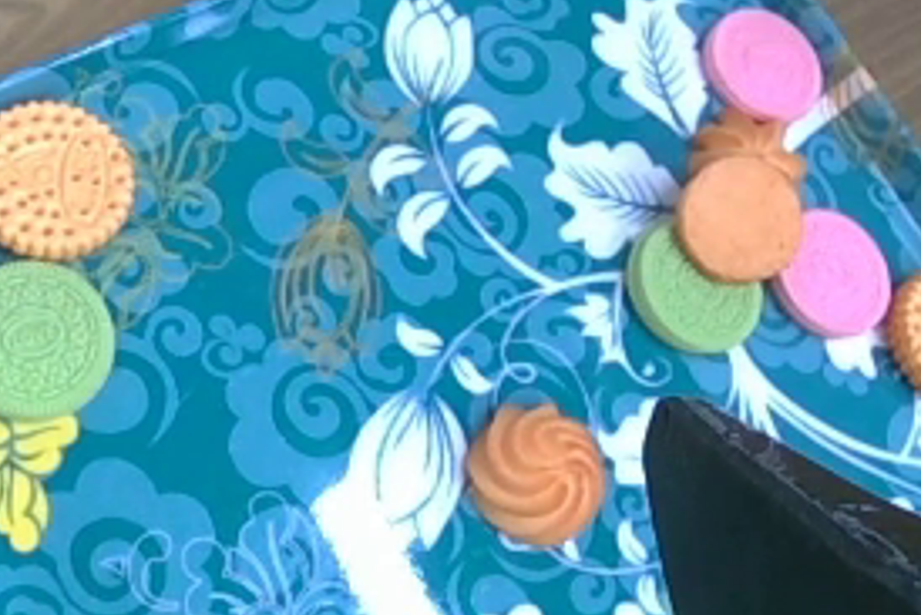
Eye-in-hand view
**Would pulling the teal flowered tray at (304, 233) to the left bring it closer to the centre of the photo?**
No.

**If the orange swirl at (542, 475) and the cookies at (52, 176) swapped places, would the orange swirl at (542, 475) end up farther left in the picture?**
Yes.

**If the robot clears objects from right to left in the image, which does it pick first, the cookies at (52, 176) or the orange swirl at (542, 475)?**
The orange swirl.

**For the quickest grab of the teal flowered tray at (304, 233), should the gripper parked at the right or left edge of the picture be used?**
Left.

